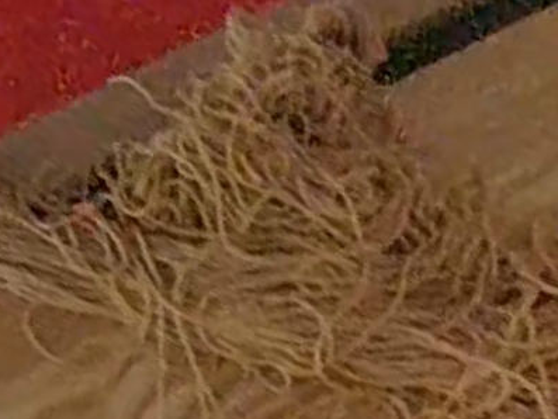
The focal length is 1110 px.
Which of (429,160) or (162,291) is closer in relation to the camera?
(162,291)

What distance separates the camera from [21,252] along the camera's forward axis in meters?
0.46

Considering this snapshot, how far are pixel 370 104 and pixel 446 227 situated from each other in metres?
0.07

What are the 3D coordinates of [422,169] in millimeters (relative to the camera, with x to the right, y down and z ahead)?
(61, -17, 496)

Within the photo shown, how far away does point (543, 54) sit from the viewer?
0.56m

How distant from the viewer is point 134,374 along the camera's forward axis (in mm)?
444

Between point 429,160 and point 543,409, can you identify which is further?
point 429,160

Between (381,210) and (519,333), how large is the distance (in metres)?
0.07

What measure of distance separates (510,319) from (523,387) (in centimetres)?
2.8

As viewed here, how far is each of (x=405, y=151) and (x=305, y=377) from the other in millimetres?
117

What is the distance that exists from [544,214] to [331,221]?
0.10 meters

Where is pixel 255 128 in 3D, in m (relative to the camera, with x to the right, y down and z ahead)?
(-0.011, -0.034, 0.476)

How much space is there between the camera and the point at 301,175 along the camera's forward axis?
0.47 metres

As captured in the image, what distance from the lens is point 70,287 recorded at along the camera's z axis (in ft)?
1.49

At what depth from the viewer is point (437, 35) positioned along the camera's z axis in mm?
551

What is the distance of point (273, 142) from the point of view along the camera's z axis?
47.4 centimetres

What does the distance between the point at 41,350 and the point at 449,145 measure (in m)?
0.20

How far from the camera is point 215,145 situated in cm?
47.3

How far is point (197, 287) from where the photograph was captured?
1.477ft

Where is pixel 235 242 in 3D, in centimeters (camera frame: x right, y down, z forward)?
(-1.8, 1.4, 45.8)
